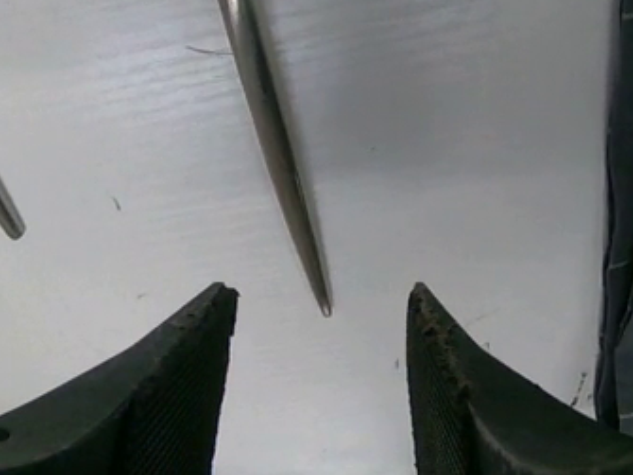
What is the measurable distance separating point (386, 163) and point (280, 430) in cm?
13.1

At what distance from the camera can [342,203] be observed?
0.700ft

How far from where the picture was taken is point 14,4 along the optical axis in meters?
0.170

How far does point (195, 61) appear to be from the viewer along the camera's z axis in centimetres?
18.2

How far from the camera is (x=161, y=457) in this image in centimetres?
9.5

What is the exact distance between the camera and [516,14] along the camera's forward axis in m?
0.175

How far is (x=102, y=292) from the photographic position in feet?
0.771

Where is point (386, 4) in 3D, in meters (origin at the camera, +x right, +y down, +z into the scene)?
(0.017, -0.055, 0.173)

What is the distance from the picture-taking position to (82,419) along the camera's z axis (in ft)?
0.276

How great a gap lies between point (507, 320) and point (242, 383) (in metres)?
0.096

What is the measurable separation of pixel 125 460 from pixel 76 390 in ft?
0.061

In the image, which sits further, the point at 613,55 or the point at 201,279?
the point at 201,279

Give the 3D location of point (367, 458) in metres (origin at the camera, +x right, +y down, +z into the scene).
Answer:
(0.021, 0.090, 0.305)

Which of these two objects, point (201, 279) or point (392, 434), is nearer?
point (201, 279)

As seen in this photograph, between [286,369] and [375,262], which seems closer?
[375,262]

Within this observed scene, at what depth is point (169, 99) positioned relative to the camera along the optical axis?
188mm

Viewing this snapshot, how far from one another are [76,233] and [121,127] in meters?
0.041

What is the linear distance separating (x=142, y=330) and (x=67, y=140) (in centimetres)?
7.6

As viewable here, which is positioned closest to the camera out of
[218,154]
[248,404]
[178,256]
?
[218,154]

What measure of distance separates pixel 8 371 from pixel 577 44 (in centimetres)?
21.0

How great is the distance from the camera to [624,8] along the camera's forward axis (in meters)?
0.169

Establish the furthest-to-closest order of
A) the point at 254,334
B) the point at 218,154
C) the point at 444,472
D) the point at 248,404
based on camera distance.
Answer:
the point at 248,404 > the point at 254,334 > the point at 218,154 > the point at 444,472

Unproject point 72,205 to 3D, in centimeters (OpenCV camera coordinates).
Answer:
(-6.8, -0.9, 21.1)
